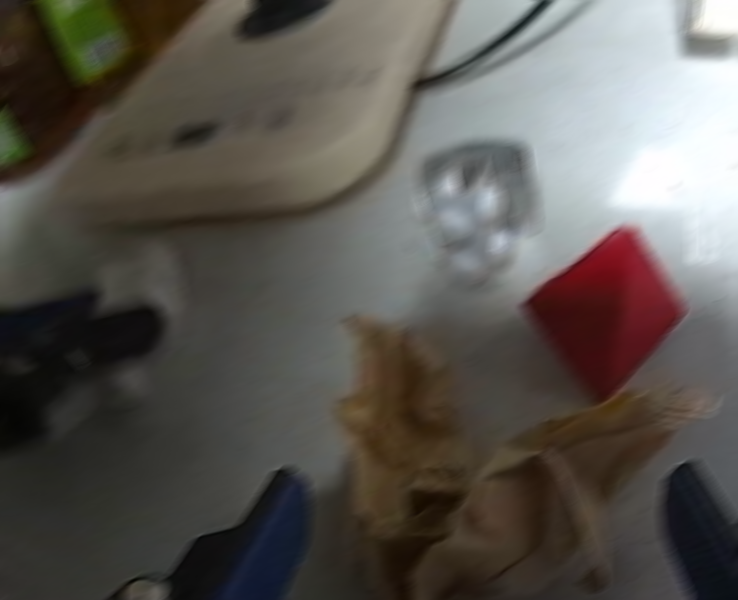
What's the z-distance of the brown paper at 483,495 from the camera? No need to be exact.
About 9 centimetres
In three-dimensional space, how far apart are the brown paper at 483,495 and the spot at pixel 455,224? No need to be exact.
About 9 centimetres
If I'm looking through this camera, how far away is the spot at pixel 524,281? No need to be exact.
About 18 centimetres
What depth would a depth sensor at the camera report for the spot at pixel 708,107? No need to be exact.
About 20 centimetres
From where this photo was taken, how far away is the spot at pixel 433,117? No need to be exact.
About 24 centimetres
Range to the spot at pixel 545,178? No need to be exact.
About 20 centimetres
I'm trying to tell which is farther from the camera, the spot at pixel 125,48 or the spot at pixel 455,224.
The spot at pixel 125,48
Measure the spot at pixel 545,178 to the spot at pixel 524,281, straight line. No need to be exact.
About 5 centimetres
